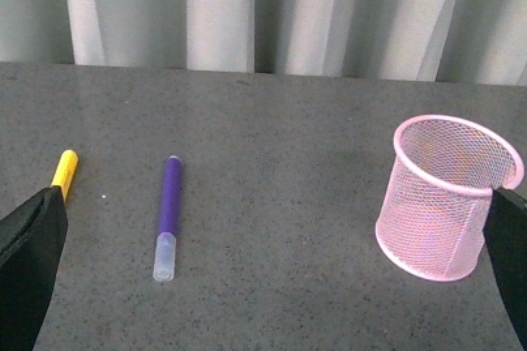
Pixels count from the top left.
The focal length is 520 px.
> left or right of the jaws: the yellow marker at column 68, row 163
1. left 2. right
1. left
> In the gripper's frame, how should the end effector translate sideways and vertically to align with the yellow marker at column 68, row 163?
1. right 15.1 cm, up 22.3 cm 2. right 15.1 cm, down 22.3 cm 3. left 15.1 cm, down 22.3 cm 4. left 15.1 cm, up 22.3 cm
3. left 15.1 cm, down 22.3 cm
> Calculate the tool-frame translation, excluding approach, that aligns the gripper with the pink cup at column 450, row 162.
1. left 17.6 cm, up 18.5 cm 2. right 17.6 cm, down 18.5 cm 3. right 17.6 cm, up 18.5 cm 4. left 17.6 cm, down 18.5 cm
2. right 17.6 cm, down 18.5 cm
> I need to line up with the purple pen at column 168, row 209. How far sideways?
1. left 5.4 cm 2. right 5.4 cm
1. left 5.4 cm
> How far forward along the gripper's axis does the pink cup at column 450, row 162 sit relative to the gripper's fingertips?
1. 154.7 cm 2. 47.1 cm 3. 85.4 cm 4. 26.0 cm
4. 26.0 cm
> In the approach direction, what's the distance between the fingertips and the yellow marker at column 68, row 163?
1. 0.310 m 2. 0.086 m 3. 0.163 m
1. 0.310 m
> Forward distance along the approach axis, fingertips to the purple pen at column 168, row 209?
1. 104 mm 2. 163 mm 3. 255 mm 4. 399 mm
3. 255 mm
